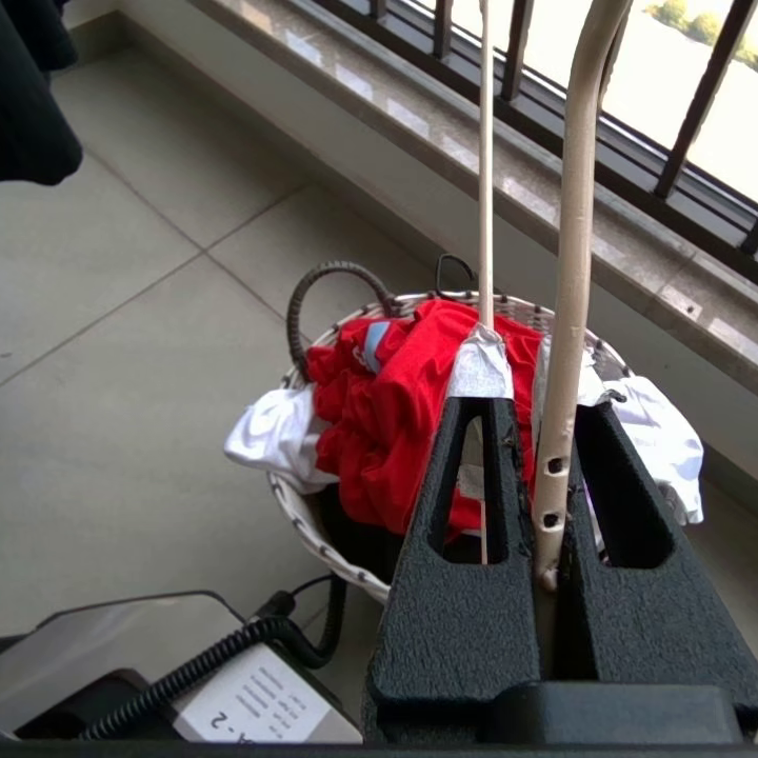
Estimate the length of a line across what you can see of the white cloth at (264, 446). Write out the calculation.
True span ≈ 8.3 cm
Edge pixels: (227, 454), (318, 436)
Span in the image = sqrt((318 - 227)^2 + (454 - 436)^2) = 93 px
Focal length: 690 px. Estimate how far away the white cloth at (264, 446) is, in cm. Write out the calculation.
Distance = focal length * true span / span in the image = 690 * 8.3 / 93 = 61.6 cm
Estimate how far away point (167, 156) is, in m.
1.274
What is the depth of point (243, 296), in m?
1.125
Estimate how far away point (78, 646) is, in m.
0.615
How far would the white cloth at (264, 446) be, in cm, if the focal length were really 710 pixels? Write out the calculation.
Distance = focal length * true span / span in the image = 710 * 8.3 / 93 = 63.4 cm
